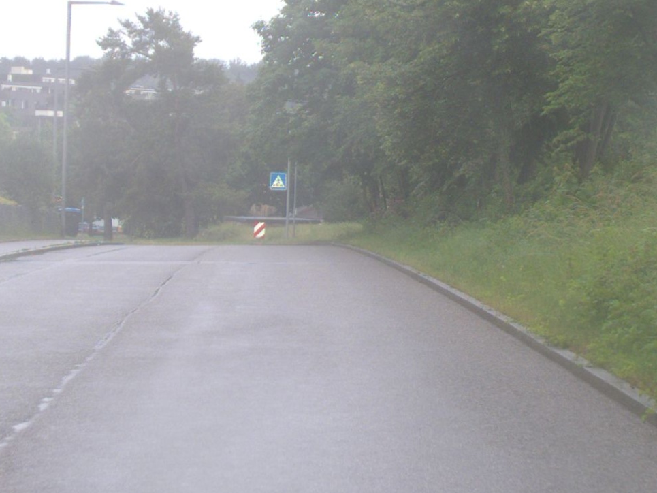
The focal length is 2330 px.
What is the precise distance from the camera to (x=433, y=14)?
47.2 m

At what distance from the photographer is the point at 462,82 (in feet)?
159

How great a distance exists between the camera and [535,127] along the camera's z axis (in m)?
50.2

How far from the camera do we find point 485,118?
48653 millimetres

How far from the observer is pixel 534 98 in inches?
2169

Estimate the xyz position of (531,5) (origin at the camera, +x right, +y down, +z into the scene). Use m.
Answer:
(3.98, -4.70, 45.82)

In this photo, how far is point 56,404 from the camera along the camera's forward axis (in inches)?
595

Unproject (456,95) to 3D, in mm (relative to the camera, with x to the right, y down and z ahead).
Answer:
(2664, -3123, 48563)

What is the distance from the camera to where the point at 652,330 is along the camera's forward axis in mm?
17307

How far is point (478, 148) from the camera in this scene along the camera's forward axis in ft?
161

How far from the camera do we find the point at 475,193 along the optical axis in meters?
59.0
